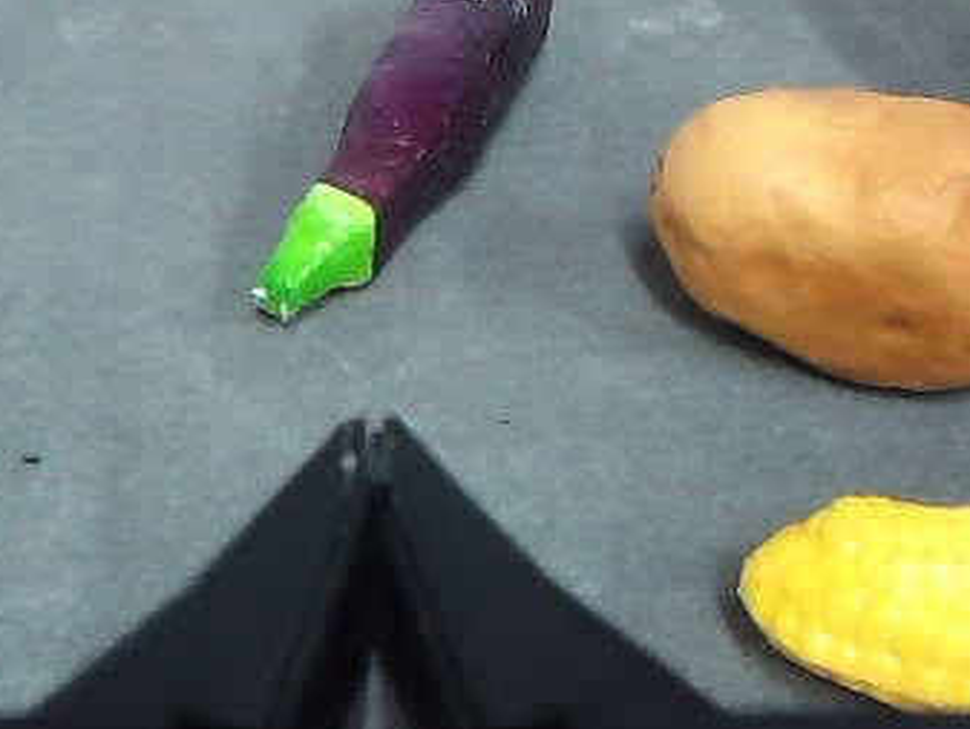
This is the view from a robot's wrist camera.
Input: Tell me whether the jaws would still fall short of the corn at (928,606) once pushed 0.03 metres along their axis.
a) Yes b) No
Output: a
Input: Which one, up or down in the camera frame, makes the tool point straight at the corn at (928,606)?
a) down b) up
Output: a
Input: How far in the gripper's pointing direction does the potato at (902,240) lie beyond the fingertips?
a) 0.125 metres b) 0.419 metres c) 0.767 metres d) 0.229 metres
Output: a
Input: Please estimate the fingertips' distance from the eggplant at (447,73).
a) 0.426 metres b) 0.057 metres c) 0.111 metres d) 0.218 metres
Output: d
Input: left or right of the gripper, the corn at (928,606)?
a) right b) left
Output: a
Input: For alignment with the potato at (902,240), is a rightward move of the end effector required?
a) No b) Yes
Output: b
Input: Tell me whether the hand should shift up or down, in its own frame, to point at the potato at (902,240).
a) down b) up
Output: a
